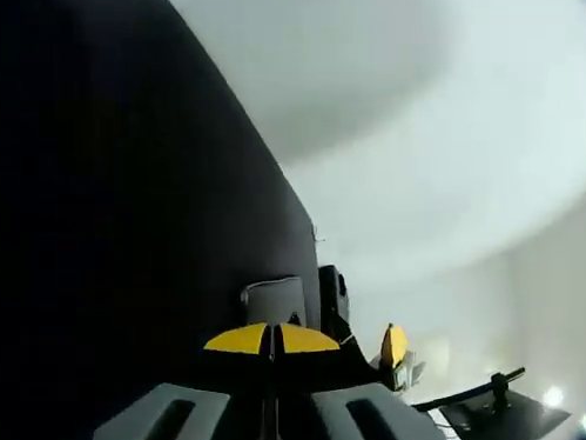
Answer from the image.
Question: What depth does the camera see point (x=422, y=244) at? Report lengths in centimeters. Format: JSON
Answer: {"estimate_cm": 83.1}

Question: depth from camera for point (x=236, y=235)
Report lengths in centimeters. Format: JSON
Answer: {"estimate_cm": 18.3}

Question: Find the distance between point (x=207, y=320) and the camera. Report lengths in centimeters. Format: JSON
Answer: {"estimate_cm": 12.7}

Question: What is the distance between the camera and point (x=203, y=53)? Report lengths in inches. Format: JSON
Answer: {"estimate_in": 6.5}

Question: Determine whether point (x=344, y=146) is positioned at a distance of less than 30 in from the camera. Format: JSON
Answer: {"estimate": true}

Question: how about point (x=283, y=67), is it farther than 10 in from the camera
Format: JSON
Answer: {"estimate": false}

